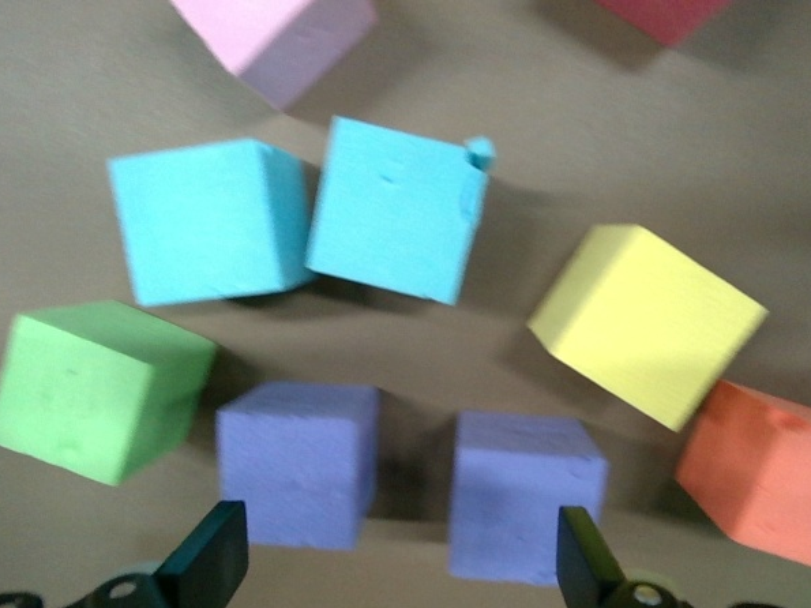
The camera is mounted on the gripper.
### When the wrist drifts left in the image from above the orange block at (776, 469), is it going away from or toward the light blue block at (400, 198)?
Toward.

### In a left-right mirrored copy of the photo, which side of the green block at (102, 381) is the orange block at (776, 469) on, left or right?
Left.

### Would a rightward sideways sweep of the gripper, in the camera's view, be the direction that could clip the purple block at (297, 443)?
No.

### To tow the green block at (102, 381) closer to the centre of the photo, which side of it should the rope be tied to, left or right?
Right.

